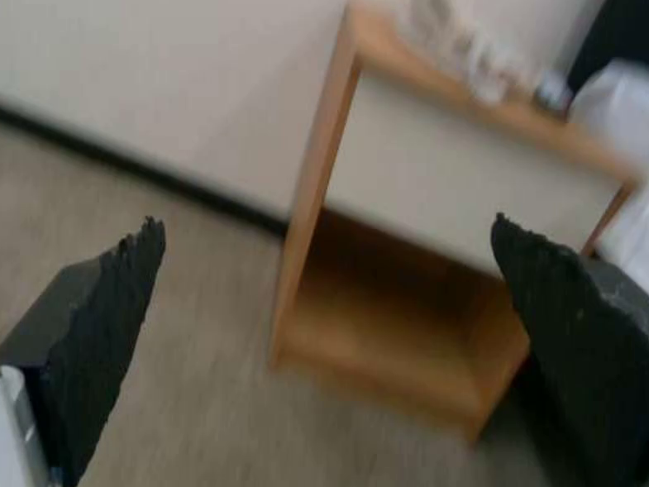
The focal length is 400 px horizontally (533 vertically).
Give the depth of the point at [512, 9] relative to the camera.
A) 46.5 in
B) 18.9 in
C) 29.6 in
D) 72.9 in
C
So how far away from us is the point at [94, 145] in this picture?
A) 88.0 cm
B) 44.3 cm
A
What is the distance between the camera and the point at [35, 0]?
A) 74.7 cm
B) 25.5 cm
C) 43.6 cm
A
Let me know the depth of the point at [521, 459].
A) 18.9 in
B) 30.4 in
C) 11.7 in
B
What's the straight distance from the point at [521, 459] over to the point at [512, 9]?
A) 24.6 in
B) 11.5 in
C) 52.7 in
A
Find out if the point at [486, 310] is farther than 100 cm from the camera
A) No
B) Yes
A
